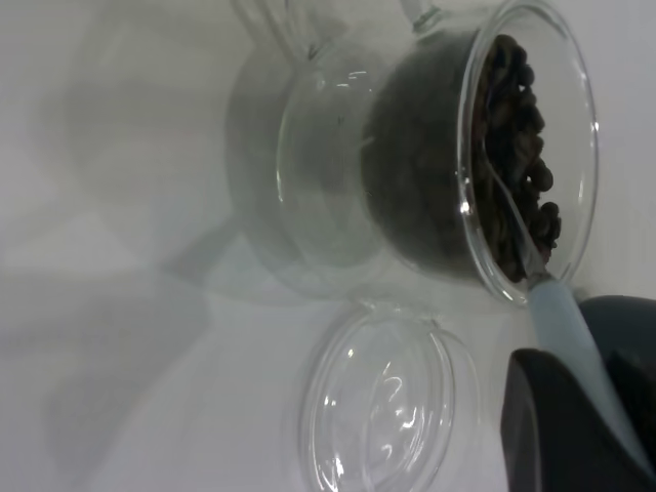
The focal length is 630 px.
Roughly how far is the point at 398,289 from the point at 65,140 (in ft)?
0.47

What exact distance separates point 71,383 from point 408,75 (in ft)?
0.41

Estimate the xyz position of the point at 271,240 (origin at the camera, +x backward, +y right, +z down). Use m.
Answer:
(-0.212, -0.022, -0.004)

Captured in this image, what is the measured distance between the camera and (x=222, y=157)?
0.647ft

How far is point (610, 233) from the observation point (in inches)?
17.12

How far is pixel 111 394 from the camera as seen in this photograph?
0.17 m

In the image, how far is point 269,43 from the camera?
0.687 ft

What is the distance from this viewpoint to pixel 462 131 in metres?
0.15

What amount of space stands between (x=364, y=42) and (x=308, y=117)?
0.143 ft

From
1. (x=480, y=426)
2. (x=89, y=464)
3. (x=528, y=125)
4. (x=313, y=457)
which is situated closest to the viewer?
(x=89, y=464)

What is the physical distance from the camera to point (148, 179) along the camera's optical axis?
0.588 ft

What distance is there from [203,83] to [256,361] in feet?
0.30

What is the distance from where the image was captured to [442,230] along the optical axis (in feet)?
0.55

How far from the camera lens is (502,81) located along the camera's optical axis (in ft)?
0.60

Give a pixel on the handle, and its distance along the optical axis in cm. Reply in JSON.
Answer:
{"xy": [578, 354], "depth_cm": 10.7}

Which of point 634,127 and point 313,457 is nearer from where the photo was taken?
point 313,457

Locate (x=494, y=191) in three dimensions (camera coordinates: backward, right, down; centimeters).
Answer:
(-16.8, 4.3, -1.7)

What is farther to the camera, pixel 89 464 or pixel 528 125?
pixel 528 125
